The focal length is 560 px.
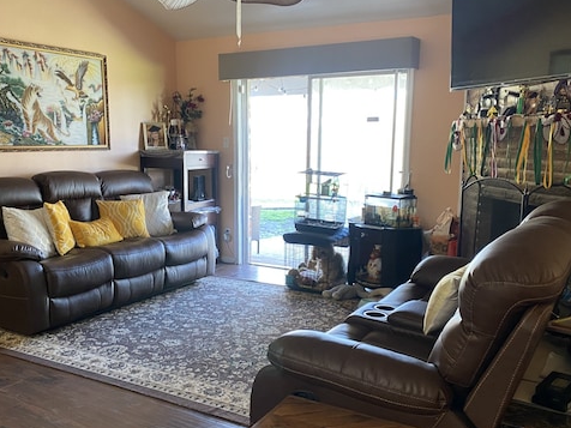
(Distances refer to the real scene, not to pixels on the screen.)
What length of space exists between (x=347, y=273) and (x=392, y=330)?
8.08 ft

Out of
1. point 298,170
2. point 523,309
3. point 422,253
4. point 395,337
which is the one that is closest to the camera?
point 523,309

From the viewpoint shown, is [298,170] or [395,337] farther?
[298,170]

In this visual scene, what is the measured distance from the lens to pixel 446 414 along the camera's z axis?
1759mm

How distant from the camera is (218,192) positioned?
626cm

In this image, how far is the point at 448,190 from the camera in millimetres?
5012

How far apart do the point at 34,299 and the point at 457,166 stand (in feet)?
11.7

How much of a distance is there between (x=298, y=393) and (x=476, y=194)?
2.89 meters

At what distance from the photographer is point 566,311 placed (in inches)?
118

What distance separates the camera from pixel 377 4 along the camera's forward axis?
4.88 meters

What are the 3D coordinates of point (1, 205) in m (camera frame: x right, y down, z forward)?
(-2.18, -0.06, 4.23)

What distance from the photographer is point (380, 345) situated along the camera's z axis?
2.53 m

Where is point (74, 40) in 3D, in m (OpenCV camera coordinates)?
(-1.92, -1.58, 5.09)

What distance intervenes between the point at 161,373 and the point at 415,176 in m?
2.98

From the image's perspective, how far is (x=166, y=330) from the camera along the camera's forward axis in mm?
3998

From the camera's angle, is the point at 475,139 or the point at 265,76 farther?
the point at 265,76

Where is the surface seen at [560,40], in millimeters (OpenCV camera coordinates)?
(1516, -957, 3184)

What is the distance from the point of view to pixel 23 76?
4.64 metres

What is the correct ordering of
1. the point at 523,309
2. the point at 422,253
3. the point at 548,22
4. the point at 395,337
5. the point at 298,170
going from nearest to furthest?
the point at 523,309 < the point at 395,337 < the point at 548,22 < the point at 422,253 < the point at 298,170

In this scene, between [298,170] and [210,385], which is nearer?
[210,385]

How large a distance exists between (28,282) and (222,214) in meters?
2.85

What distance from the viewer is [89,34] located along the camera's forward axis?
5238 millimetres

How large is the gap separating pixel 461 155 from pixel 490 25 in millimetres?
1189
